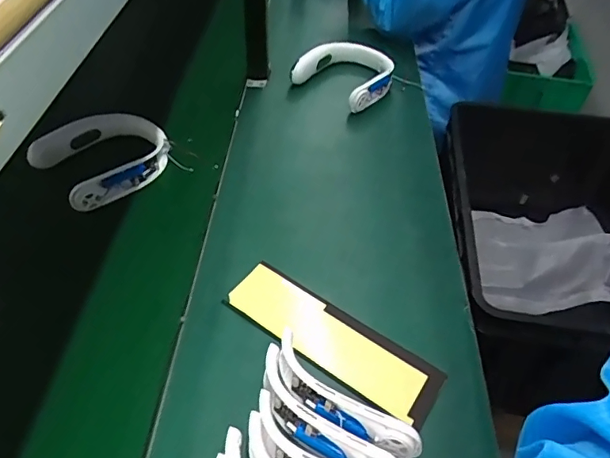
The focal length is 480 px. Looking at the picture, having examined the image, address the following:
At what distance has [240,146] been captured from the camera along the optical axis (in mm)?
930

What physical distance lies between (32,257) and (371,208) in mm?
551

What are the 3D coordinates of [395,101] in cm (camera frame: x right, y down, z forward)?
(20.5, -28.8, 108.1)

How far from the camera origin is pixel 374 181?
2.617 ft

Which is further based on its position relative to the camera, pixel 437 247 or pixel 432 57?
pixel 432 57

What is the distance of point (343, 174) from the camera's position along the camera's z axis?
2.676 ft

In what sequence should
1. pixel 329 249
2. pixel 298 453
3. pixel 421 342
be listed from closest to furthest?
pixel 298 453, pixel 421 342, pixel 329 249

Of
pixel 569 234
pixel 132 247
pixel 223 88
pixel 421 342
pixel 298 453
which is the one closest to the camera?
pixel 298 453

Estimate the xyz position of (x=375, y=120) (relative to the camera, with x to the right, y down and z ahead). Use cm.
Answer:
(14.4, -22.4, 98.4)

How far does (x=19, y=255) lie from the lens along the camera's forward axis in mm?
761

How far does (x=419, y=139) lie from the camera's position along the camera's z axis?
942mm

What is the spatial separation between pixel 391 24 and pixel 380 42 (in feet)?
0.545

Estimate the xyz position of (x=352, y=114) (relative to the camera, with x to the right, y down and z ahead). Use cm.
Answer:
(10.0, -24.2, 101.5)

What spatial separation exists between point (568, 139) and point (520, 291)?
379mm

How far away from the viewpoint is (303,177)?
0.820 meters

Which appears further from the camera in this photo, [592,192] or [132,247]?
[592,192]

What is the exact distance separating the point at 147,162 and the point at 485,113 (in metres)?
0.806

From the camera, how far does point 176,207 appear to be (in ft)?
2.790

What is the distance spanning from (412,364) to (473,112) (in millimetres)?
756

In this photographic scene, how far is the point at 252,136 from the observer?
0.952 meters

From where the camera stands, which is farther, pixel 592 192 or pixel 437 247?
pixel 592 192

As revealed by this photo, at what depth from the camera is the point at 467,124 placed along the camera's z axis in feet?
3.776

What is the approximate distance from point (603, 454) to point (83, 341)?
660 millimetres
